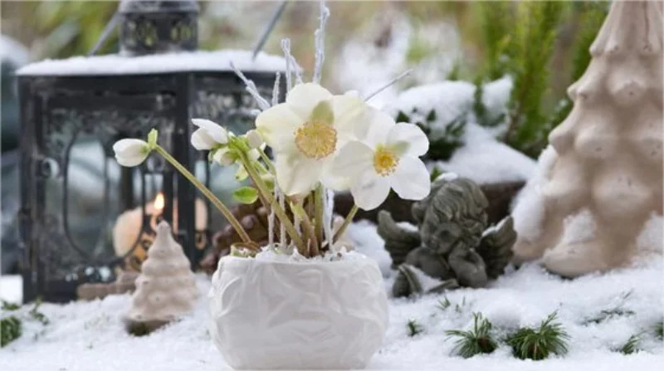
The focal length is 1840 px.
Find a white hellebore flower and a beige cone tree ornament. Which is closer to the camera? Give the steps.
White hellebore flower: at (309, 134), depth ≈ 124.5 cm
Beige cone tree ornament: at (162, 285), depth ≈ 158.7 cm
Depths: 124.5 < 158.7
Closer: white hellebore flower
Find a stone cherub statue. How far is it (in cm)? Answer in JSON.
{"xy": [447, 240], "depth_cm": 158.0}
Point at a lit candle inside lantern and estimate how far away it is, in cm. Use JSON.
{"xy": [134, 226], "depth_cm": 175.4}
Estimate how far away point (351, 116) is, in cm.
125.0
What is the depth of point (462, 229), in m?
1.58
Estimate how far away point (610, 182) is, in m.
1.60
